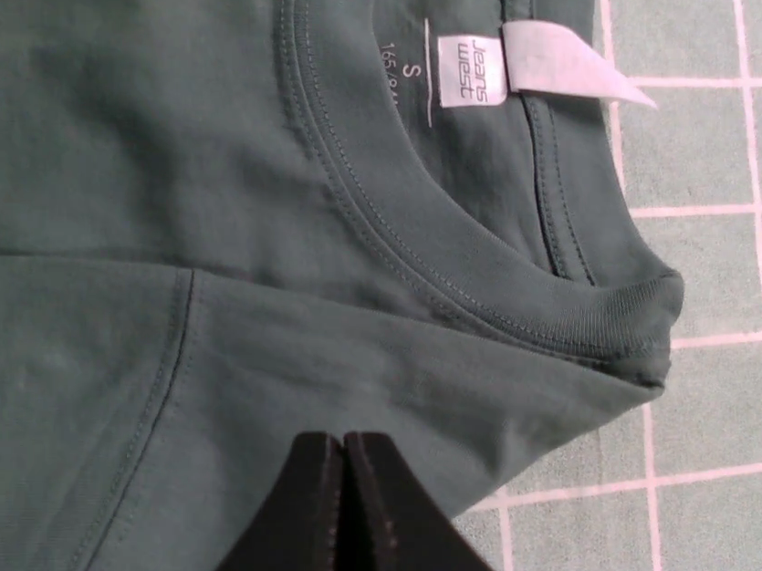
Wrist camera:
### I'm about to grab the small white label at 474,85. How wide is it? Use centimeters. A rough figure will do. Digits only.
2

### camera to the small white label at 474,85 distance pls
Use centimeters. A rough figure will do. Digits only.
23

